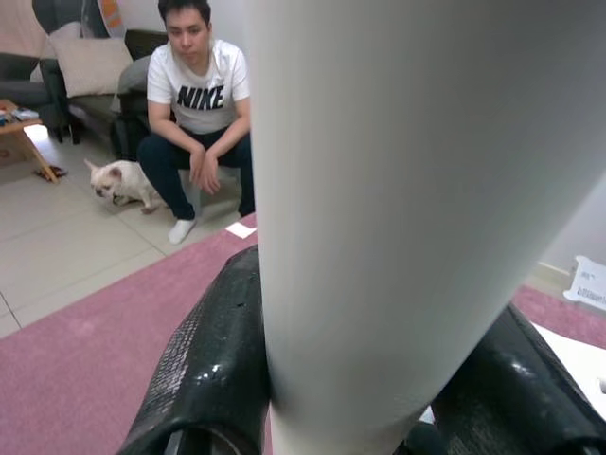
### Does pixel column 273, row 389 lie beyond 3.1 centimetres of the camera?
yes

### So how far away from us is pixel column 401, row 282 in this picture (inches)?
around 2.0 inches

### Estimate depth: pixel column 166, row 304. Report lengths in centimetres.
around 44.7 centimetres

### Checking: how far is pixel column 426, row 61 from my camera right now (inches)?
around 1.3 inches

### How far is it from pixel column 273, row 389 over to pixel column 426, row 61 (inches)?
around 2.2 inches

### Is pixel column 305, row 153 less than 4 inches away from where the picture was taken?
yes

